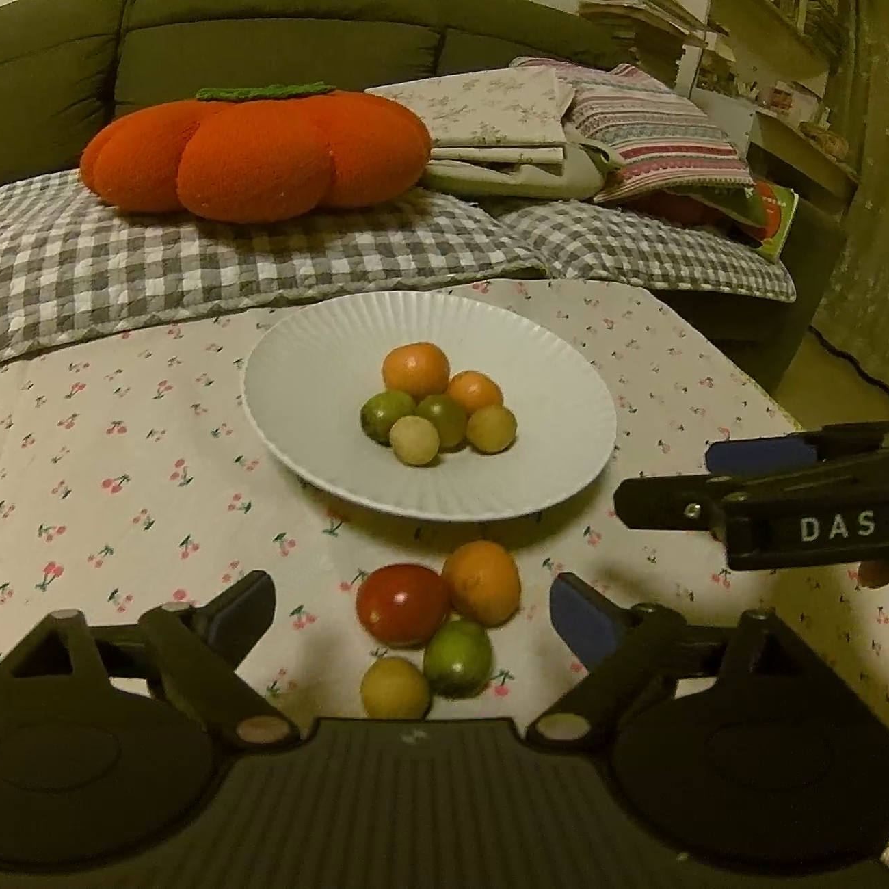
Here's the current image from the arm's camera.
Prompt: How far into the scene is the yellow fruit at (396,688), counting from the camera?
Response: 17.1 centimeters

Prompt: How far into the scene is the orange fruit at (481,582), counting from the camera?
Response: 20.1 centimeters

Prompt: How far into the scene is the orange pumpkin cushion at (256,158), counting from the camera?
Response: 33.3 centimeters

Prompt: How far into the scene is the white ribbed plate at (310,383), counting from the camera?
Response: 29.2 centimeters

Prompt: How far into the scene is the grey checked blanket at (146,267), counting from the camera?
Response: 34.6 centimeters

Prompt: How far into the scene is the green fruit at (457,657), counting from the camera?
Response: 18.1 centimeters

